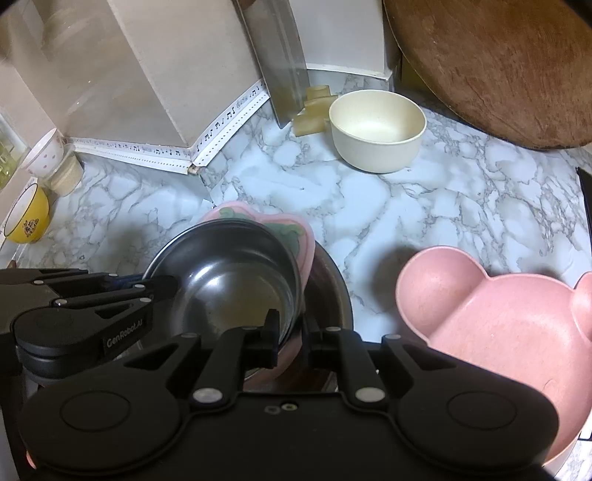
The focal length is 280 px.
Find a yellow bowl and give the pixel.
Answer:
[28, 218]

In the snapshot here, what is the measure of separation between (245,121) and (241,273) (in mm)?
209

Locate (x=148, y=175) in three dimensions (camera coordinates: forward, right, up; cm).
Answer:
(34.4, -20.3, 10.8)

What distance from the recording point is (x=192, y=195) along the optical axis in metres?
0.327

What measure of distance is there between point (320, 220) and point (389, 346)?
0.213 meters

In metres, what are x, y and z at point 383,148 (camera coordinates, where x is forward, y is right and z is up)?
(0.252, 0.092, 0.104)

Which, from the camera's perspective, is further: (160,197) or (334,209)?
(160,197)

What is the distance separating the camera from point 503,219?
245mm

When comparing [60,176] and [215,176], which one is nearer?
[215,176]

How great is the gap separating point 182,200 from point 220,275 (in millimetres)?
186

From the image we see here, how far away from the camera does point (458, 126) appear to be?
32.4 cm

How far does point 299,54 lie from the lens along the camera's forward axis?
0.326 metres

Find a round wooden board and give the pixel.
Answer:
[500,66]

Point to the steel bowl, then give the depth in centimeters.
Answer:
(229,281), 19.5 centimeters

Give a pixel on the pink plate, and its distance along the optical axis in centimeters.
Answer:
[296,236], 17.5 centimeters

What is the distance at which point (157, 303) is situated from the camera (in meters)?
0.181

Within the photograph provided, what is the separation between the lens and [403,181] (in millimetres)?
292

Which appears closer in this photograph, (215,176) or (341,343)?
(341,343)

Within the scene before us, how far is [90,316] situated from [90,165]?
1.767 ft

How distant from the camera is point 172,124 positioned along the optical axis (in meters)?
0.239

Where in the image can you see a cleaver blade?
(281,66)

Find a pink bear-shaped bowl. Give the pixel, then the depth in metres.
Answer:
[500, 322], 0.171 metres

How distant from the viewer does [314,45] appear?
12.68 inches
